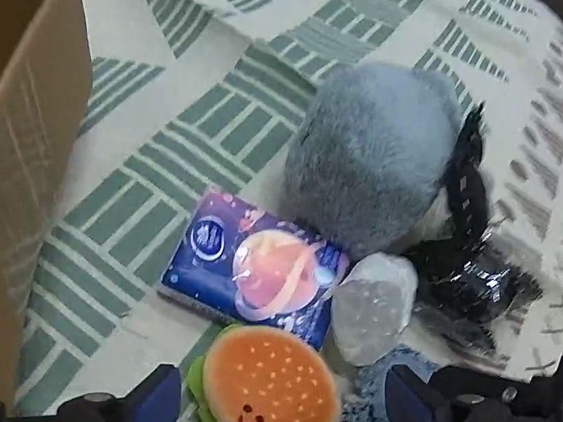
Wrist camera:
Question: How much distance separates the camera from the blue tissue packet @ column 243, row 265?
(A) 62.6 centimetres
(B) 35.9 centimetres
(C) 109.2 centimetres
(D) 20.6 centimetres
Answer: D

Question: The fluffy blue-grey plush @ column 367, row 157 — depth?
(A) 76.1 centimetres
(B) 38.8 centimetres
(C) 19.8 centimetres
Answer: C

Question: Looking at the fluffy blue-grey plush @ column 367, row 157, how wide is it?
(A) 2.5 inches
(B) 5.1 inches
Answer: A

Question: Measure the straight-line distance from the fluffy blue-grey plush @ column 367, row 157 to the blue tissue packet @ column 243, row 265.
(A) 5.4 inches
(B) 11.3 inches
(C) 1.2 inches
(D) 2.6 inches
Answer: D

